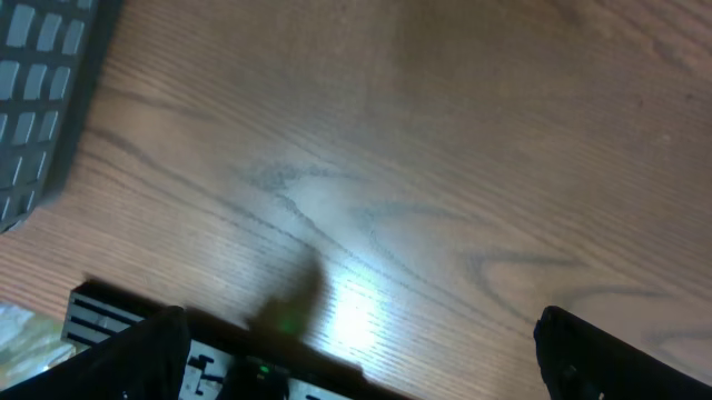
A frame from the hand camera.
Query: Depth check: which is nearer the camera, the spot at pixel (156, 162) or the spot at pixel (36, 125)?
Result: The spot at pixel (36, 125).
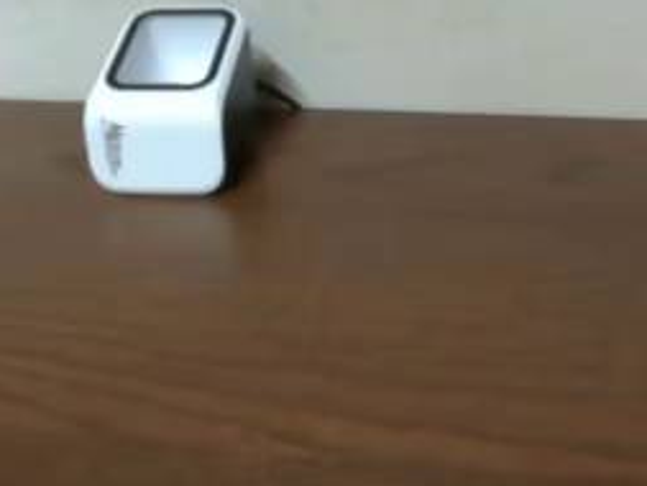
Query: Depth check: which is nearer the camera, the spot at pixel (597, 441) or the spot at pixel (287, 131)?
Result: The spot at pixel (597, 441).
